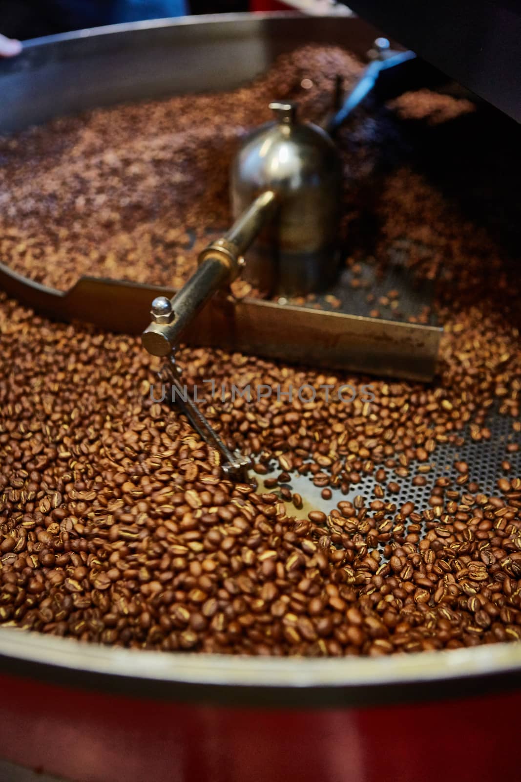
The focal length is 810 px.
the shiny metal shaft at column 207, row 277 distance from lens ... 681 mm.
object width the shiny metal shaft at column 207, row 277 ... 25 mm.
